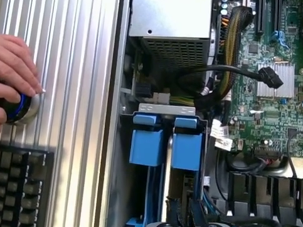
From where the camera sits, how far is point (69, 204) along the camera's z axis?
0.36 m

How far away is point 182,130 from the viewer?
19.1 centimetres

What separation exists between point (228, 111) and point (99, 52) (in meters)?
0.22

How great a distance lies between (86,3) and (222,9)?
21.7cm

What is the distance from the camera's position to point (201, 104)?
0.26 m

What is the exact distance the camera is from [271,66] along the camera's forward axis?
1.001ft

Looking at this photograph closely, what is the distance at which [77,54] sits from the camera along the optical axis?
0.39 meters

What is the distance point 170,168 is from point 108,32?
0.27 meters

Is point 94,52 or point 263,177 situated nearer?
point 263,177

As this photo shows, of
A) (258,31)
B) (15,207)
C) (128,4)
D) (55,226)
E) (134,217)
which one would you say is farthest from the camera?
(55,226)

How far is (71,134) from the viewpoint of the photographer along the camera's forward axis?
378 millimetres

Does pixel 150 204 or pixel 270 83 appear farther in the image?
pixel 270 83

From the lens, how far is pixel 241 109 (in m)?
0.31

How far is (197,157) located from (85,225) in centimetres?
25.1

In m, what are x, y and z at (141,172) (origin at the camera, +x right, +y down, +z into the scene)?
(-0.010, 0.059, 0.248)

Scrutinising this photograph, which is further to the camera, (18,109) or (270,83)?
(18,109)

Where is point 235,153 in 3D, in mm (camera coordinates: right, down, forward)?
(109, 52, 311)

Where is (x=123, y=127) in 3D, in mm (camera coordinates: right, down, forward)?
(-22, 11, 201)

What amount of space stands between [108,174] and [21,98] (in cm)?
24.8

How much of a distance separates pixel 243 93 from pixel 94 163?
9.13 inches

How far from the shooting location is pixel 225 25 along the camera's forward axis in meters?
0.29

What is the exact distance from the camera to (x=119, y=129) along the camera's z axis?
19.5 centimetres

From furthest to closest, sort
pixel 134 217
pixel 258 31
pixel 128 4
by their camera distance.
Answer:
pixel 258 31 → pixel 134 217 → pixel 128 4
